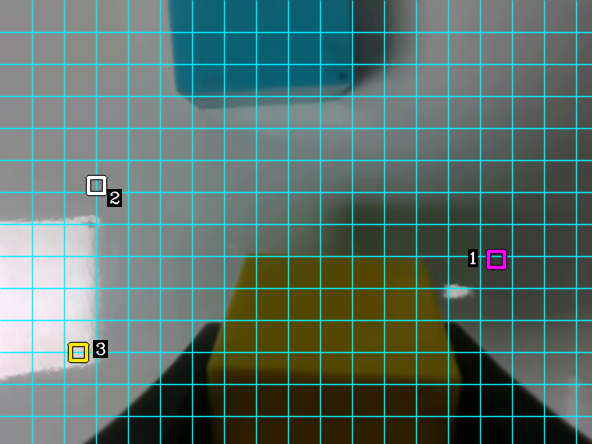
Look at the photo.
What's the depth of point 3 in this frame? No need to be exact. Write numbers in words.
Thirty-seven centimetres

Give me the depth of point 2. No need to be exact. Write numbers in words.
Thirty-five centimetres

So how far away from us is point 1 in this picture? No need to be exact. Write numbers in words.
Thirty-five centimetres

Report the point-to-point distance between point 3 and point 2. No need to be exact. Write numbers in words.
Fourteen centimetres

